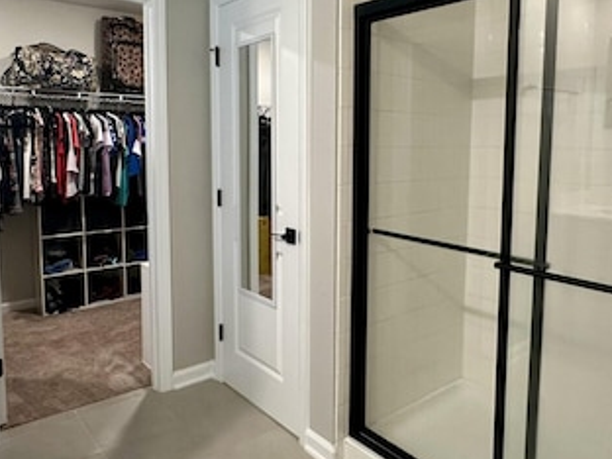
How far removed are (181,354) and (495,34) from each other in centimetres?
227

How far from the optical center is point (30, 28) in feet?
12.4

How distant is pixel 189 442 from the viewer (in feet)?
7.74

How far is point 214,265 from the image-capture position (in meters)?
2.83

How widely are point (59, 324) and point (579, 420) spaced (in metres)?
3.46

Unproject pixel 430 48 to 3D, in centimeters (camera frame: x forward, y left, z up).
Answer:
(210, -56, 81)

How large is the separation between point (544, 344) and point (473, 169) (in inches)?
40.2

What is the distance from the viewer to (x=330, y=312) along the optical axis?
211 cm

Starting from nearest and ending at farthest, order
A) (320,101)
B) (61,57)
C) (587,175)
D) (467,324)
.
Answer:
(587,175)
(320,101)
(467,324)
(61,57)

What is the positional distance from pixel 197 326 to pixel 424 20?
78.0 inches

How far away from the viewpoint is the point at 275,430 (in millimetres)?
2427

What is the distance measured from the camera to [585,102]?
157cm

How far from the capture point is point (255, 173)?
2526mm

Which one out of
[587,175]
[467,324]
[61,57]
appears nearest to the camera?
[587,175]

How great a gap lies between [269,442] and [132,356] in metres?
1.36

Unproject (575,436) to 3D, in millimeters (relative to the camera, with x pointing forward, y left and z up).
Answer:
(1677, -918, -690)

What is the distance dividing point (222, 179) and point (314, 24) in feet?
3.42

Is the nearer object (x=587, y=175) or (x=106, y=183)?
(x=587, y=175)

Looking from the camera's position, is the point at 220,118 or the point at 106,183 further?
the point at 106,183

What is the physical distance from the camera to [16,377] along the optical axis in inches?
119

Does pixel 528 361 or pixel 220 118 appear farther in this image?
pixel 220 118

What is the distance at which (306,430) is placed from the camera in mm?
2272

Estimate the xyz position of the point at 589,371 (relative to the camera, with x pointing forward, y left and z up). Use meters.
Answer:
(1.67, -0.98, -0.48)
